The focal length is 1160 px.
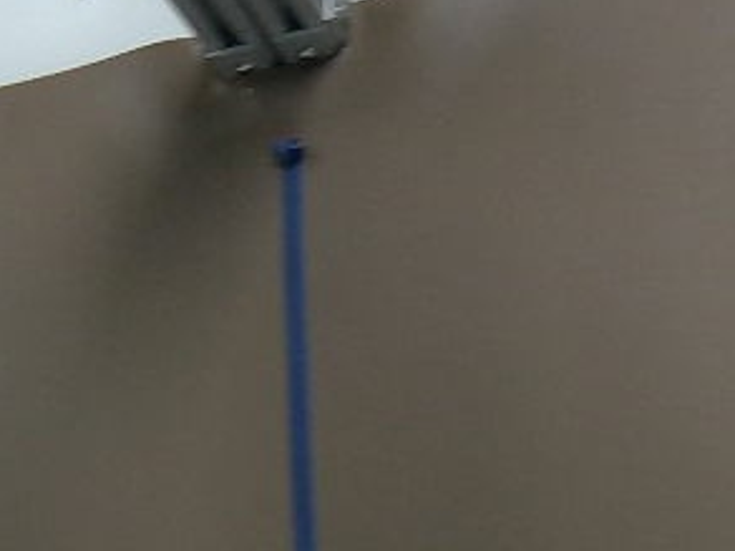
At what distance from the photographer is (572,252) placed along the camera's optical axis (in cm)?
51.3

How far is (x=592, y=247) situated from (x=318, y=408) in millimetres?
142

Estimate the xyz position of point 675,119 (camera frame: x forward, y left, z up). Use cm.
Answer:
(52.1, -13.8, 7.0)

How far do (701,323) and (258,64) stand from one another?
25.3cm

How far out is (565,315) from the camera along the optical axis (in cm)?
50.4

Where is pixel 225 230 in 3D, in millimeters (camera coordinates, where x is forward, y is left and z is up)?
(574, 69, 22)

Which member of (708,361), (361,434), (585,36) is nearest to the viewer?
(708,361)

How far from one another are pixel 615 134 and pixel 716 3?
7.7 cm

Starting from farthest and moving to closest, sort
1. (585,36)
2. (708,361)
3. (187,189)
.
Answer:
1. (187,189)
2. (585,36)
3. (708,361)

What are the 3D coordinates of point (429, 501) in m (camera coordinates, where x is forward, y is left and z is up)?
(0.493, -0.026, -0.097)

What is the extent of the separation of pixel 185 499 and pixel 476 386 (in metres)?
0.143

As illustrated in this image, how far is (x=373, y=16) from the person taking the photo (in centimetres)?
59.0

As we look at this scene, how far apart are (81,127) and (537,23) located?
0.798ft

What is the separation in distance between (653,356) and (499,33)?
17.9cm

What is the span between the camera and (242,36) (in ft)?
1.856

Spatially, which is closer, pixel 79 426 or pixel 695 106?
pixel 695 106

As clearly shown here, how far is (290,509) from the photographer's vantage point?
511mm

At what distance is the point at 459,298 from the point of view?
1.714 ft

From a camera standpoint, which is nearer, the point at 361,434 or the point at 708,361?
the point at 708,361

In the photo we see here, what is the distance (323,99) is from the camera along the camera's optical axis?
583 mm

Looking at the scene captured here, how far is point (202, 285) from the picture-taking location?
567 millimetres

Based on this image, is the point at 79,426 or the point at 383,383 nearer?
the point at 383,383

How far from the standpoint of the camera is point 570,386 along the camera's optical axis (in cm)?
49.2
